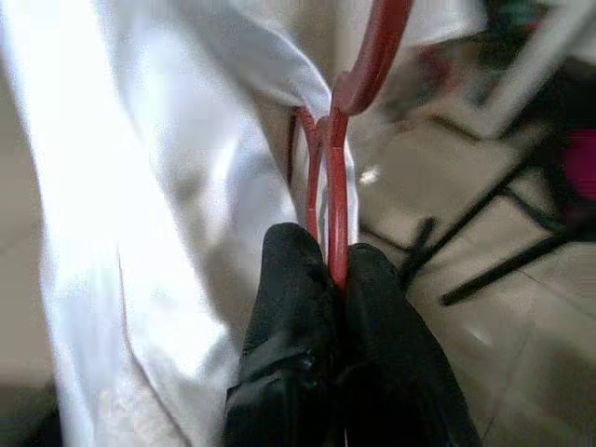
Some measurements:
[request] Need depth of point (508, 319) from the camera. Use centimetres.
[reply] About 89.1 centimetres.
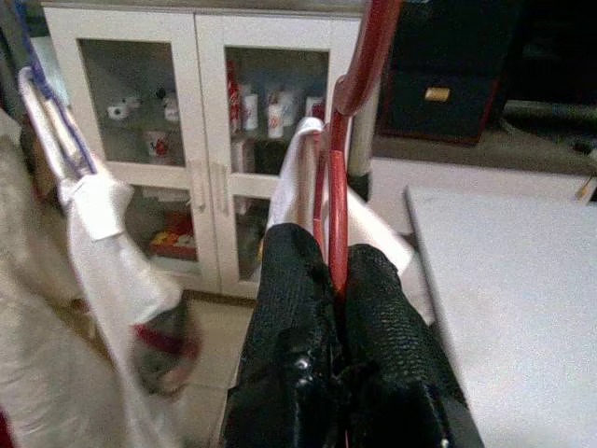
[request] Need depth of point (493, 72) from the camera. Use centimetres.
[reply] About 86.7 centimetres.
